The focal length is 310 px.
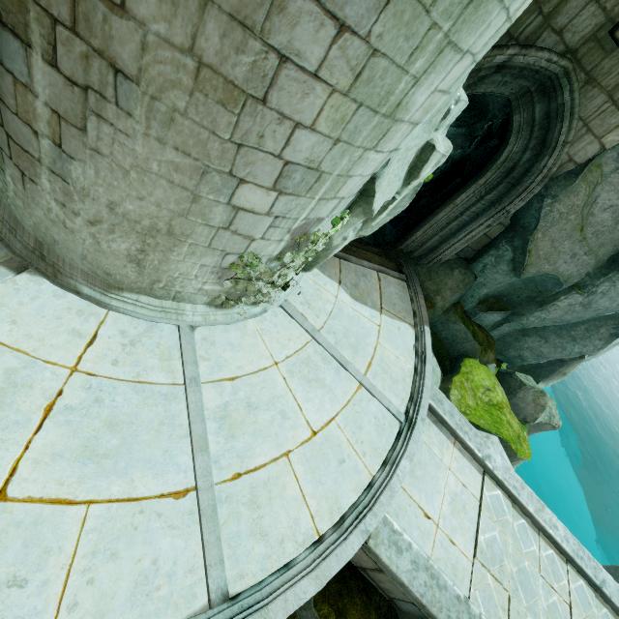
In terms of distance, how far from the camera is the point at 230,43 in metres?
2.29

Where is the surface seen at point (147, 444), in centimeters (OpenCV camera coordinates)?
(-213, 178, 407)

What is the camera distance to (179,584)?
359 cm

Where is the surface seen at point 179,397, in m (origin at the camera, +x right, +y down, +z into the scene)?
(-1.92, 1.31, 4.57)

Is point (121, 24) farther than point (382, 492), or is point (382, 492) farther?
point (382, 492)

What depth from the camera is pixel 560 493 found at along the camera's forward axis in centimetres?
2144

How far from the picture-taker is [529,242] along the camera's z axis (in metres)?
8.02

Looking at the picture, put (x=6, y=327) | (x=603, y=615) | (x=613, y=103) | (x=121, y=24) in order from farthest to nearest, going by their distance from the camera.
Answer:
1. (x=603, y=615)
2. (x=613, y=103)
3. (x=6, y=327)
4. (x=121, y=24)

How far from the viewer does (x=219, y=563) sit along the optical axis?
3.85 m

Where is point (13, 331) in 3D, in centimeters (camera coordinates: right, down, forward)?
(-372, 27, 389)

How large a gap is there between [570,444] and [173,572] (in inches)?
1507

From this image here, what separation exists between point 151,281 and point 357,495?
16.0 feet

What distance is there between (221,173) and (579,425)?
1881 inches

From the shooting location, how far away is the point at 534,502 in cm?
774

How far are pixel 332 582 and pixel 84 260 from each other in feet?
22.1

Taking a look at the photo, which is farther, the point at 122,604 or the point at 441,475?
the point at 441,475

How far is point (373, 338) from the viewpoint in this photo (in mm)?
7684

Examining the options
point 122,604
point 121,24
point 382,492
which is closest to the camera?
point 121,24

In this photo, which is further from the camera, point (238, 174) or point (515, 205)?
point (515, 205)

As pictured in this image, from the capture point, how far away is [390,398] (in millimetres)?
6953

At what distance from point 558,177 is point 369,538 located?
8.86 m

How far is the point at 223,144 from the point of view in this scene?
2910 mm

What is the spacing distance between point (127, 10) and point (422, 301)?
8.92 m
